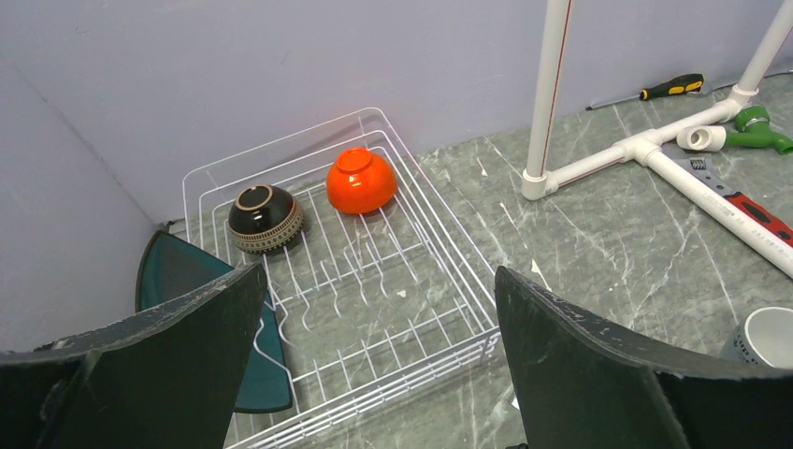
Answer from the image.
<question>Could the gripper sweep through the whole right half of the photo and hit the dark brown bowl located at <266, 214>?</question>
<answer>No</answer>
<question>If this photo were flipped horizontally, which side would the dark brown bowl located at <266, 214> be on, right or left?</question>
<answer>Right</answer>
